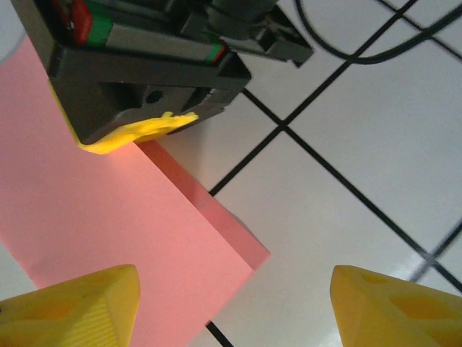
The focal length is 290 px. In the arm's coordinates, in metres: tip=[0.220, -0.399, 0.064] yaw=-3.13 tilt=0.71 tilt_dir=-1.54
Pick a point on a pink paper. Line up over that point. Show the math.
Pink paper: pixel (82, 212)
Going straight down, the gripper lands at: (234, 268)
Error right in the image ~ -0.083 m
Error up in the image ~ 0.028 m
Image right, in the arm's axes = (cos(yaw), sin(yaw)) = (cos(-3.13), sin(-3.13)) = (-1.000, -0.012)
Image up, in the arm's axes = (-sin(yaw), cos(yaw)) = (0.012, -1.000)
Move = error right * image right + error up * image up = -0.083 * (-1.000, -0.012) + 0.028 * (0.012, -1.000) = (0.083, -0.027) m
New position = tip + move = (0.220, -0.399) + (0.083, -0.027) = (0.303, -0.426) m
Distance to move = sqrt(0.083**2 + (-0.027)**2) = 0.087 m
Lined up before moving (within 0.02 m)? 0.087 >= 0.02, so no
